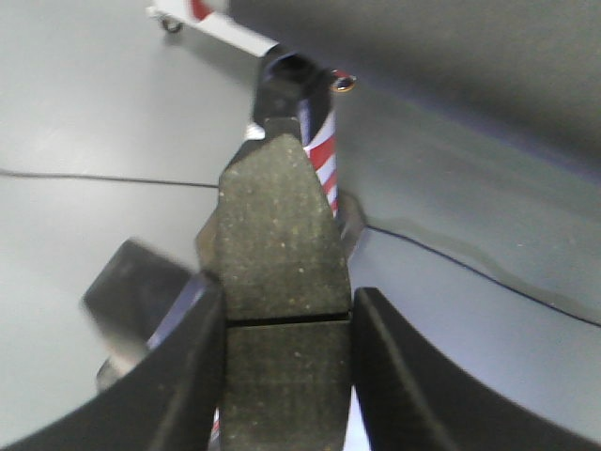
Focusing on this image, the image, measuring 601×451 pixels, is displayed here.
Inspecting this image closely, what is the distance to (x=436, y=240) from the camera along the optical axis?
1198 millimetres

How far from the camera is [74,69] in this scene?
1.425 metres

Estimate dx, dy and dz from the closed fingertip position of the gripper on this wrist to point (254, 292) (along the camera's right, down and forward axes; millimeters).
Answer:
(-9, -7, 0)

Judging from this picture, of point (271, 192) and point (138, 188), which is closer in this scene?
point (271, 192)

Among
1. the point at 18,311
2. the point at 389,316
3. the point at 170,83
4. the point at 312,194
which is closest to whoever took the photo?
the point at 389,316

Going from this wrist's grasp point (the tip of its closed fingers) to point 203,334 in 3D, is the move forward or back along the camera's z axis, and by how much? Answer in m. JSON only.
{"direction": "back", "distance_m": 0.028}

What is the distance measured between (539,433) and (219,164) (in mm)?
1251

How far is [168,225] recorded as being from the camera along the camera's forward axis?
1187 millimetres

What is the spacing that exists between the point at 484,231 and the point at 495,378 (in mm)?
364

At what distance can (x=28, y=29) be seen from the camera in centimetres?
149.8

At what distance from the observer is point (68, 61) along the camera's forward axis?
144.1 centimetres

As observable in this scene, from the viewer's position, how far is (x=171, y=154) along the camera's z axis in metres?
1.292

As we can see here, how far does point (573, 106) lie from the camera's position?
43.2cm

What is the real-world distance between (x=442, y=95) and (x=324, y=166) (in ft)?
1.257

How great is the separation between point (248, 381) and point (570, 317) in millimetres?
1232

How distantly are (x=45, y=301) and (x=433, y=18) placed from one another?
102.4 cm

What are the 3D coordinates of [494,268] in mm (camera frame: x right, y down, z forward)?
(518, 164, 1166)

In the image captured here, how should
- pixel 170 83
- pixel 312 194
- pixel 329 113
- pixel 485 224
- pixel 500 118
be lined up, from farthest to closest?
pixel 170 83
pixel 485 224
pixel 329 113
pixel 500 118
pixel 312 194

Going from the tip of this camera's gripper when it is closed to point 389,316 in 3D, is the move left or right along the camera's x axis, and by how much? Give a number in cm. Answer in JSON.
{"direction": "right", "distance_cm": 2.2}

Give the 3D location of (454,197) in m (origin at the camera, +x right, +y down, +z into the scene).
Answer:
(0.453, -0.014, 1.257)

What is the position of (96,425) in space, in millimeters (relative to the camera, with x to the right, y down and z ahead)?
(-26, 30, 63)

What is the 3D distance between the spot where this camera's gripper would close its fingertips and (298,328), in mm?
4

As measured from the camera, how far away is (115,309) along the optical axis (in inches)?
18.43

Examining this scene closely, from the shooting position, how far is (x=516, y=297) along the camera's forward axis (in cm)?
113.3

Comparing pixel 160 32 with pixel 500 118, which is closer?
pixel 500 118

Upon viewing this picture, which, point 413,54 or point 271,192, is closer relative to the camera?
point 271,192

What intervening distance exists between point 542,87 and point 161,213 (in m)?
0.959
